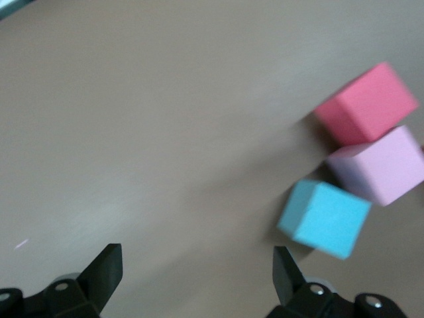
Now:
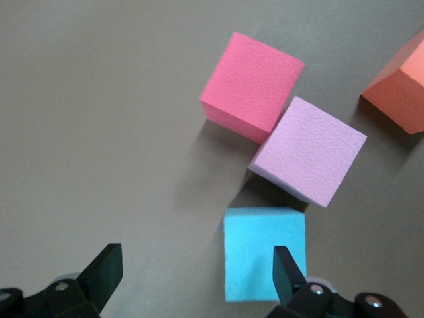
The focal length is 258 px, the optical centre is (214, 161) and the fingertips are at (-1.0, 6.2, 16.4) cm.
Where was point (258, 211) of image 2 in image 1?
[339, 190]
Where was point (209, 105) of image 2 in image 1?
[338, 102]
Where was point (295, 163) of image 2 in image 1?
[382, 168]
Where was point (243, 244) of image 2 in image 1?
[324, 206]
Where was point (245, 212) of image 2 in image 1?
[331, 188]
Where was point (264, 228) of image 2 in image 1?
[340, 202]
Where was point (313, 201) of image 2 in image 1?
[378, 198]
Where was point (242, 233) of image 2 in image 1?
[325, 199]
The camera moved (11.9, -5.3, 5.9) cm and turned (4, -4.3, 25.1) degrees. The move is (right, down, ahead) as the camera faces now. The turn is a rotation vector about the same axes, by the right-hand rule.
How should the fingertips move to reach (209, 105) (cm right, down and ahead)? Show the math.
Same point in image 1: (338, 102)
Lens distortion: small
With the camera's turn undone = (338, 102) rotated by (-4, 4.3, -25.1) degrees = (325, 67)
Parallax in x = 325 − 209 = 116 px
Pixels from centre = 325 − 214 = 111 px
Depth = (focal length × move right − pixels from centre × move ahead) / parallax = (258 × 11.9 − 111 × 5.9) / 116 = (3070.2 − 654.9) / 116 = 2415.3 / 116 = 20.8 cm
Right of the camera = (x − centre x) × depth / focal length = (209 − 214) × 20.8 / 258 = -0.4 cm
Down from the camera = (y − centre y) × depth / focal length = (105 − 161) × 20.8 / 258 = -4.5 cm
From the fingertips = (right, down, depth) − fingertips = (-0.4, -4.5, 20.8) − (-1.0, 6.2, 16.4) = (0.6, -10.7, 4.4) cm
Between the fingers? no
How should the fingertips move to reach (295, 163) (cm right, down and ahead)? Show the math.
Same point in image 1: (382, 168)
Lens distortion: small
With the camera's turn undone = (382, 168) rotated by (-4, 4.3, -25.1) degrees = (400, 107)
Parallax in x = 400 − 295 = 105 px
Pixels from centre = 400 − 214 = 186 px
Depth = (focal length × move right − pixels from centre × move ahead) / parallax = (258 × 11.9 − 186 × 5.9) / 105 = (3070.2 − 1097.4) / 105 = 1972.8 / 105 = 18.8 cm
Right of the camera = (x − centre x) × depth / focal length = (295 − 214) × 18.8 / 258 = 5.9 cm
Down from the camera = (y − centre y) × depth / focal length = (163 − 161) × 18.8 / 258 = 0.1 cm
From the fingertips = (right, down, depth) − fingertips = (5.9, 0.1, 18.8) − (-1.0, 6.2, 16.4) = (6.9, -6.1, 2.4) cm
Between the fingers? no
